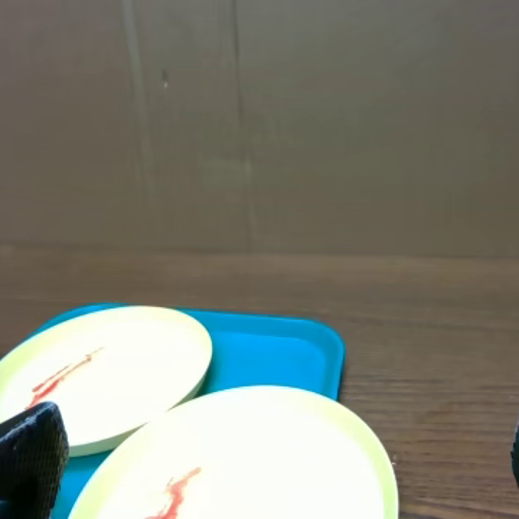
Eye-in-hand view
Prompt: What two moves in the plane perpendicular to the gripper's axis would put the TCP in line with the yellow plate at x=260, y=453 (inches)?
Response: Left by 0.7 inches; down by 6.9 inches

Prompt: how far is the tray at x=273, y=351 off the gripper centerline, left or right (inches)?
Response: Left by 0.6 inches

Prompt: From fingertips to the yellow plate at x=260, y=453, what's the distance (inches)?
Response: 9.3 inches

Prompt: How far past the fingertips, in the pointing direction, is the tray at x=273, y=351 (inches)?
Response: 11.1 inches

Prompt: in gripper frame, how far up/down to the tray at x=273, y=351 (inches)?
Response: Down by 7.2 inches

